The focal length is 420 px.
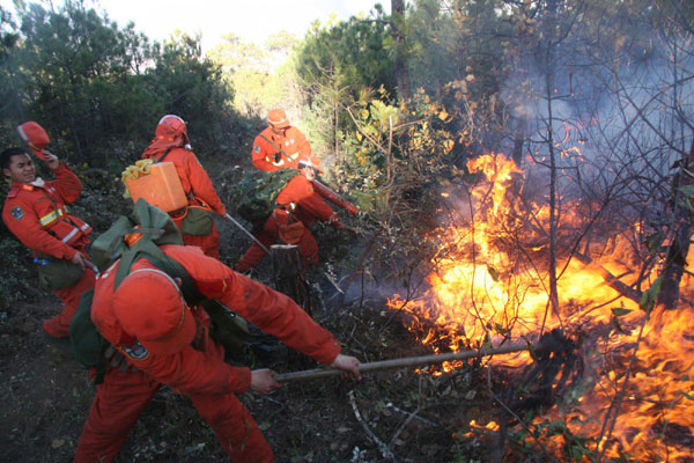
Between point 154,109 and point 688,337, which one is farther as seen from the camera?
point 154,109

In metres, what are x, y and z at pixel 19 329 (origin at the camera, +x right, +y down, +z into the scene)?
(-3.62, 1.08, 4.67)

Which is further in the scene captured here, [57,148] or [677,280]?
[57,148]

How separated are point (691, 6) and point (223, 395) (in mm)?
4379

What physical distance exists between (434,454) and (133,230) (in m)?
2.27

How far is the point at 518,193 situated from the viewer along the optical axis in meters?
4.50

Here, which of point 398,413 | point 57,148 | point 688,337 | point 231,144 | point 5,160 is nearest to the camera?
point 688,337

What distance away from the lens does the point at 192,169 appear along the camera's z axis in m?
4.60

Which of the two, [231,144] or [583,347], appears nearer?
[583,347]

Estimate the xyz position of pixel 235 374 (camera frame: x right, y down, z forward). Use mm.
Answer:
(-627, 802, 2373)

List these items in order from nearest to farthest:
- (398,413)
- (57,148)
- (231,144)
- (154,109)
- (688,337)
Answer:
(688,337) → (398,413) → (57,148) → (154,109) → (231,144)

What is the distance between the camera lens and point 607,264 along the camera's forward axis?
376cm

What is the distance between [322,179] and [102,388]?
6.34 m

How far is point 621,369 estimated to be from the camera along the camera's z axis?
2.66 meters

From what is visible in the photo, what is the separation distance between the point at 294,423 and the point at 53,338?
7.12 feet

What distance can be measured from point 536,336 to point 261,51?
32.3 metres

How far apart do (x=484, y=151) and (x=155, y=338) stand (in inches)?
217

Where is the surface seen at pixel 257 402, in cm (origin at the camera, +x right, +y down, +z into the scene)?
(-73, 139, 344)

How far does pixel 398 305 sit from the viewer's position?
4191mm

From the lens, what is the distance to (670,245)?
2.30m

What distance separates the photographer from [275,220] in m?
5.54

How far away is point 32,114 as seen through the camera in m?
7.87

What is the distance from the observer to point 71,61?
8328mm
